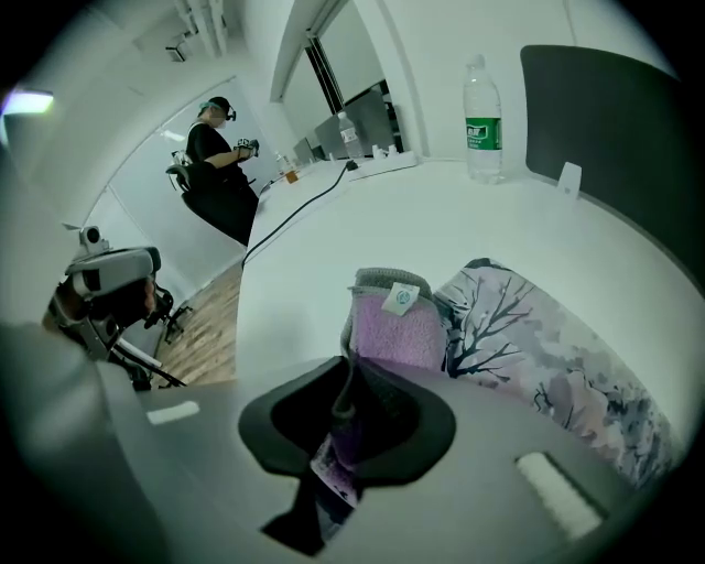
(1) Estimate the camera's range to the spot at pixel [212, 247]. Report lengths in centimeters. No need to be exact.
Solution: 207 centimeters.
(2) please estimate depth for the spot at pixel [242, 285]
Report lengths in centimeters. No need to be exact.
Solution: 27 centimeters.
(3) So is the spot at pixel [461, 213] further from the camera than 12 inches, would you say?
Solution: No.
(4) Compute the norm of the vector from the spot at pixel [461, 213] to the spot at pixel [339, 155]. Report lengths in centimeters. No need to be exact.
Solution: 98 centimeters.
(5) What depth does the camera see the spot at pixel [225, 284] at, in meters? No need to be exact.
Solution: 2.09 meters.
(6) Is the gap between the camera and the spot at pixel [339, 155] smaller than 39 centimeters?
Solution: No.
